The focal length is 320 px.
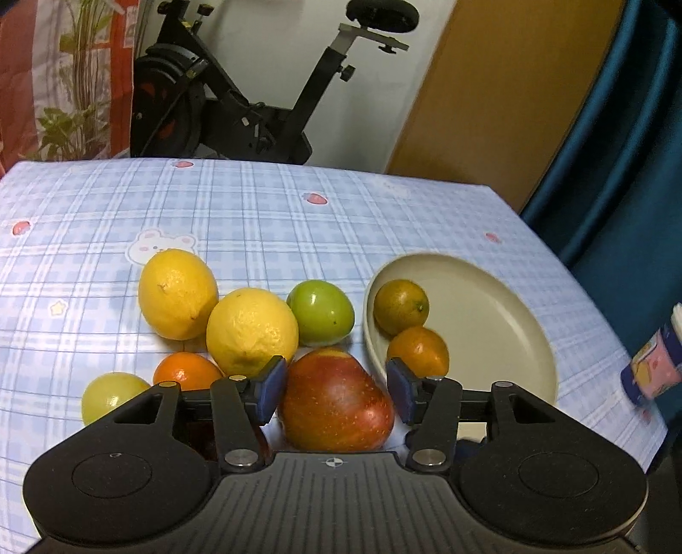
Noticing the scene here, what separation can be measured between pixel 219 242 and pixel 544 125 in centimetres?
62.3

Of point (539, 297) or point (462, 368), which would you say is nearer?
point (462, 368)

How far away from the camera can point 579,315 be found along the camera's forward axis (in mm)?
362

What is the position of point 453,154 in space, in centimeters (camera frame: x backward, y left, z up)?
(-56.8, -23.7, 26.6)

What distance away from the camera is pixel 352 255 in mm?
308

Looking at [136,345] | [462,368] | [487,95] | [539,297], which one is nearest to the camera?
[136,345]

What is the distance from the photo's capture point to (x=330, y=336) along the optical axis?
202 mm

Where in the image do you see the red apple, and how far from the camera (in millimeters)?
(337, 401), 143 millimeters

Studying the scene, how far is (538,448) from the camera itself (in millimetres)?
54

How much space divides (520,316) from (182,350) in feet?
0.993

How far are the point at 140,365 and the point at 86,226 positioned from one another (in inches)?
6.73

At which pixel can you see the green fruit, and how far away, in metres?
[322,312], 0.197 metres

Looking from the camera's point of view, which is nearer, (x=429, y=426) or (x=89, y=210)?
(x=429, y=426)

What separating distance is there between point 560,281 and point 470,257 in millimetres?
194

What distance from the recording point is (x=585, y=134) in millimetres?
433

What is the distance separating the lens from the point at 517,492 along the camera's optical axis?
4.3 centimetres

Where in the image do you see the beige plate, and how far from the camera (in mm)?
(512, 324), 283 mm

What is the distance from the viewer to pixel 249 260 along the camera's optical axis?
0.877 ft

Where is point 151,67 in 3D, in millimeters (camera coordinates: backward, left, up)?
(-744, 615, 737)

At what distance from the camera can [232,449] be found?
63mm
